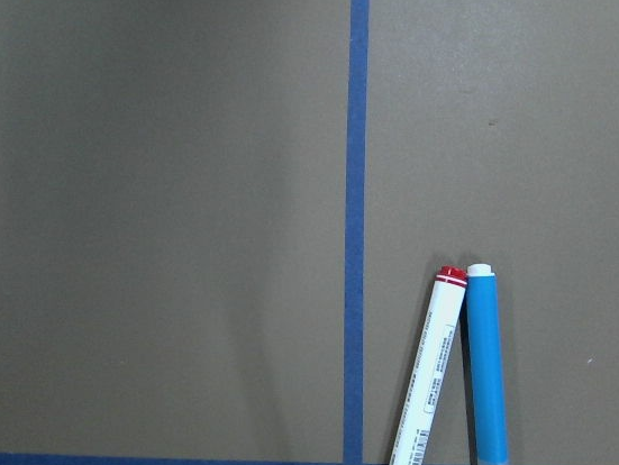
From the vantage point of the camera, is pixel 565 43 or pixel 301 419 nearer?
pixel 301 419

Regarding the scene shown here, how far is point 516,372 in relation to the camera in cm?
27.0

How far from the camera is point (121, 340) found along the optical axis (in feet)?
0.872

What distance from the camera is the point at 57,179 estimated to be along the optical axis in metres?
0.273

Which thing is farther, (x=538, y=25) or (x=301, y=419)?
(x=538, y=25)

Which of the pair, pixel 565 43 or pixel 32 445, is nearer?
pixel 32 445

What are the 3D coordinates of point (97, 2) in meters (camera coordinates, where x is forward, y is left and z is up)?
(0.282, 0.115, 0.124)

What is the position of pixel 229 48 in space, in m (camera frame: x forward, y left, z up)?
(0.282, 0.043, 0.099)

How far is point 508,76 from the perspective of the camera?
0.935 feet

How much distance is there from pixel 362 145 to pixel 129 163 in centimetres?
12.4

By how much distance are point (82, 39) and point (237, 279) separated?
0.153 meters

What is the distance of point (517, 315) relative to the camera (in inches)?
10.73

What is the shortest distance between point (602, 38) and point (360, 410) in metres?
0.245

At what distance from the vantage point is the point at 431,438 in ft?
0.870

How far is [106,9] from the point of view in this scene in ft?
0.924

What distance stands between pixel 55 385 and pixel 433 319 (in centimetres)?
19.3

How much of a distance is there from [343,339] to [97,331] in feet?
0.413

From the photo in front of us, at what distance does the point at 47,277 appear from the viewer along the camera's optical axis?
0.878 ft

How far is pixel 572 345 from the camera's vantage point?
0.892 feet

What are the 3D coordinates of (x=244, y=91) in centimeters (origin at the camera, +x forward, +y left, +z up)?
(28.0, 3.5, 7.6)

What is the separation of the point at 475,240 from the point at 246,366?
0.138m
